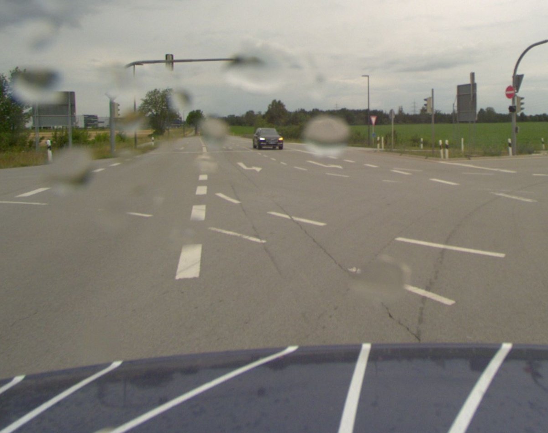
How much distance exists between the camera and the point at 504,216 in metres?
7.26

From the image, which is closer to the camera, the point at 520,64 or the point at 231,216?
the point at 231,216

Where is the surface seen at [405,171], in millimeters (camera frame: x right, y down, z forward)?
(5103, -1617, 15277)

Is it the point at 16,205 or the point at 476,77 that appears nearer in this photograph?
the point at 16,205

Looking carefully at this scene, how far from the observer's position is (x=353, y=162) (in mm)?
19763

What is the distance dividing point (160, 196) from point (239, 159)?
42.3 feet

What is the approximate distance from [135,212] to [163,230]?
197cm

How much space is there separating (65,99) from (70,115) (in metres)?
1.00

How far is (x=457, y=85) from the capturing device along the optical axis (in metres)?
23.9

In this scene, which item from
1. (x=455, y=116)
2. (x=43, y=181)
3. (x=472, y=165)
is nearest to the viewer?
(x=43, y=181)

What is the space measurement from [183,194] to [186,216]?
2.85 metres

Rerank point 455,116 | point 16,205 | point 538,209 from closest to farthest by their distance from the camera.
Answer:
point 538,209
point 16,205
point 455,116

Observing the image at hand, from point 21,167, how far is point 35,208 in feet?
38.5

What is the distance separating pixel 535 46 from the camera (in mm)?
18435

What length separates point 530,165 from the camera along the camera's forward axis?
16.8 m

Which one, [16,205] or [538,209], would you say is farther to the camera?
[16,205]

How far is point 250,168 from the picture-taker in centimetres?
1815

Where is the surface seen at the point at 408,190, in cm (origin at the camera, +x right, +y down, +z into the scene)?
(365, -64, 1074)

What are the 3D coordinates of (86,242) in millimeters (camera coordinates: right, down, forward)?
(-2619, 306, 7088)

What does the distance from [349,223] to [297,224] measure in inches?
35.6

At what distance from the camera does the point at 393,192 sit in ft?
34.4

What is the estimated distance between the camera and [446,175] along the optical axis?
1380 centimetres

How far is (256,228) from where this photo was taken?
7439mm
